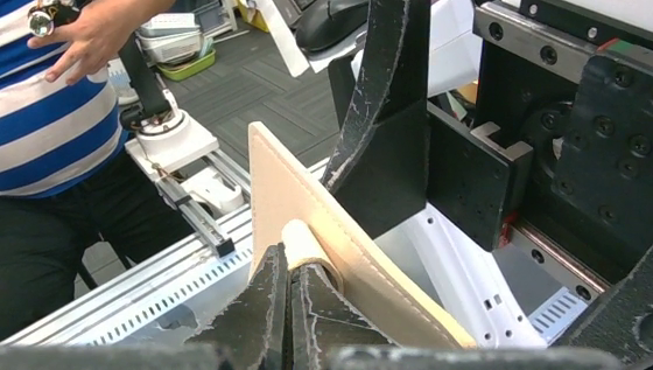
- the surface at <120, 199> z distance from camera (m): 1.020
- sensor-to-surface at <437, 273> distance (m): 0.447
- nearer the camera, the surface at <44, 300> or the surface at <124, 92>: surface at <44, 300>
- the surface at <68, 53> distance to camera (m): 0.779
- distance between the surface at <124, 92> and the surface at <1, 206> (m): 0.316
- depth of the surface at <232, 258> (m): 0.793
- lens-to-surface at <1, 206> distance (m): 0.903
